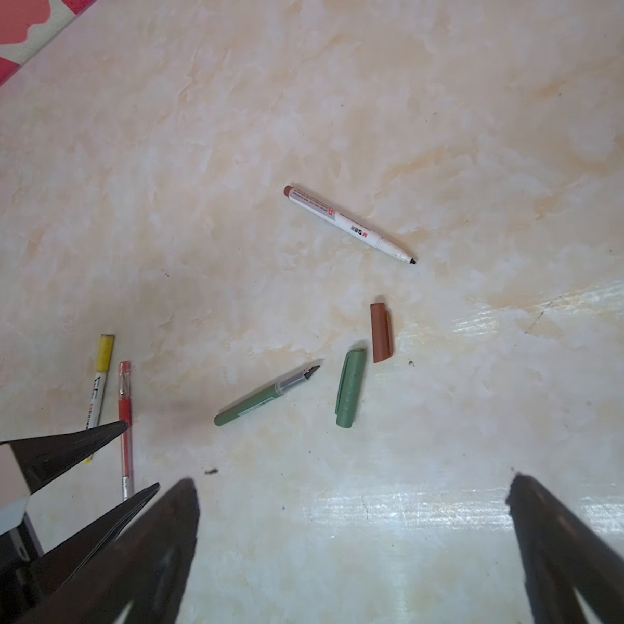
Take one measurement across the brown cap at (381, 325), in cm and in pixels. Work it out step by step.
Physical size ≈ 4.1 cm
Endpoints: (380, 301), (384, 359)
Apparent size = √((384 − 380)² + (359 − 301)²) = 58 px
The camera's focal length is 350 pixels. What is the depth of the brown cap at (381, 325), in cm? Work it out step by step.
Distance from the camera = focal length × physical size / apparent size = 350 × 4.1 / 58 = 24.7 cm
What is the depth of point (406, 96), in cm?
27.2
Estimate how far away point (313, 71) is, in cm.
30.8
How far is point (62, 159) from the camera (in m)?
0.464
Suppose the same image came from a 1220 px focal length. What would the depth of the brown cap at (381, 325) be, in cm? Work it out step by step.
Distance from the camera = focal length × physical size / apparent size = 1220 × 4.1 / 58 = 86.2 cm
